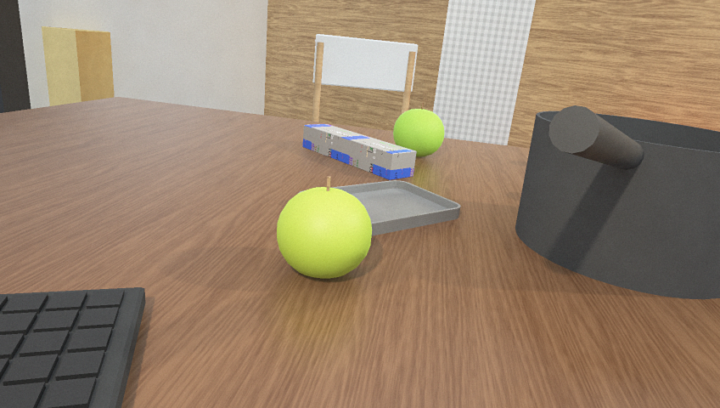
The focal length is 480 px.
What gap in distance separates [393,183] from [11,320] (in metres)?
0.403

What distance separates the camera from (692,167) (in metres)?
0.340

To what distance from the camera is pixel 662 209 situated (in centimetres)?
35.4

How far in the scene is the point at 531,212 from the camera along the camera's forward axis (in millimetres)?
438

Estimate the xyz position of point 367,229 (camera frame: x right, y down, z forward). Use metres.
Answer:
(0.005, 0.018, 0.331)

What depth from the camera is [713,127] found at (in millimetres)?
2336

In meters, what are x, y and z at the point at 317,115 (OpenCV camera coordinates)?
(-0.177, -0.373, 2.014)

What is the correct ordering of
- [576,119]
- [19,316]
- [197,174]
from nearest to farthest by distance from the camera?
[576,119] → [19,316] → [197,174]

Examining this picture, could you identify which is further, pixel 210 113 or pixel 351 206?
pixel 210 113

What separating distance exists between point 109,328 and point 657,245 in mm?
371

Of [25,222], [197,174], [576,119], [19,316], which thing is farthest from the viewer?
[197,174]

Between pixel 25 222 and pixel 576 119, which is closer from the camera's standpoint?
pixel 576 119

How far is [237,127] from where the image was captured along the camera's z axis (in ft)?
2.800

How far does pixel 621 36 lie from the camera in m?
2.499

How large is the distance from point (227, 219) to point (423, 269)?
0.184m

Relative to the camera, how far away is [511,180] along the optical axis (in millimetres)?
677

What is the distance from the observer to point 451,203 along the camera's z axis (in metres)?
0.514

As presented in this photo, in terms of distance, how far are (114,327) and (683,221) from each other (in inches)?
15.05

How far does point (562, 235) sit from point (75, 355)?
0.356 metres

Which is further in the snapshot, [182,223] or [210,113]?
[210,113]

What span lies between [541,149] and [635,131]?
6.59 inches

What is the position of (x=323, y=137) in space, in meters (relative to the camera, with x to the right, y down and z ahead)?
(-0.053, -0.098, 0.705)

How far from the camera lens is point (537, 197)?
1.410ft
